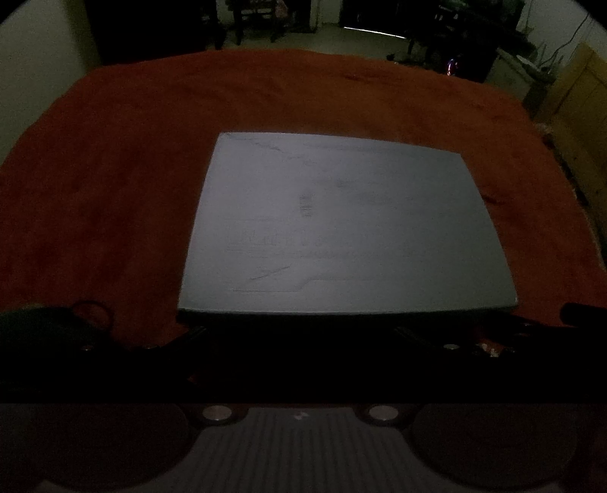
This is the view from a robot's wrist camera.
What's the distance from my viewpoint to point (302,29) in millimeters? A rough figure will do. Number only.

2045

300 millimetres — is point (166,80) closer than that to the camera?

No

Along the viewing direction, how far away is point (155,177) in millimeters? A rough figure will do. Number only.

424

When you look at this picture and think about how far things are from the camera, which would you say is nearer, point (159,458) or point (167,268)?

point (159,458)

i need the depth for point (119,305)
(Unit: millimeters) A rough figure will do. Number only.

318

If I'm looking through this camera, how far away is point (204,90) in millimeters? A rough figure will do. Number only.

564

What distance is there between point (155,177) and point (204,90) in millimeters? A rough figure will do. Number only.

303

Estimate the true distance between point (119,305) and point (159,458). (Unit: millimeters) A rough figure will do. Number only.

355

